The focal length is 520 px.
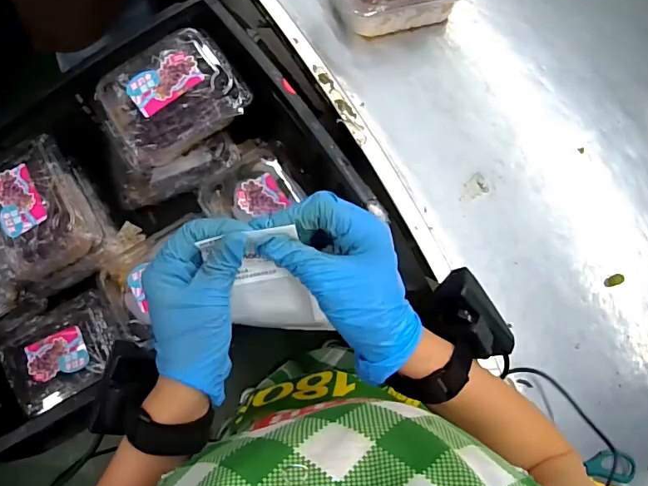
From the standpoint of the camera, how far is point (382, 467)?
0.235 m

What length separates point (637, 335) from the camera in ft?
1.823

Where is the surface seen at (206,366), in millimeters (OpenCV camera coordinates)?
(-69, 75, 299)

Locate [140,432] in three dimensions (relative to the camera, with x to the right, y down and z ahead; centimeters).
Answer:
(-11.5, 12.3, 30.1)

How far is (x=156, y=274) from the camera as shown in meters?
0.295

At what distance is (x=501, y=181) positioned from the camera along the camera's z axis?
588 millimetres

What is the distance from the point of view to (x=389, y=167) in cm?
56.8

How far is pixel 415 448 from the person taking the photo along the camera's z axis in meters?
0.243

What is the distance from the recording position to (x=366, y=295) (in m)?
0.308

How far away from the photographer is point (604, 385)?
534 mm

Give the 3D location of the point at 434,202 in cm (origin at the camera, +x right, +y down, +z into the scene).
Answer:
(12.7, -4.6, 57.7)

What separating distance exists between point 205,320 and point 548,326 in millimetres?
421

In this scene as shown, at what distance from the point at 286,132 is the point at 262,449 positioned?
51.8cm

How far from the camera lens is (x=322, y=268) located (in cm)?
30.7
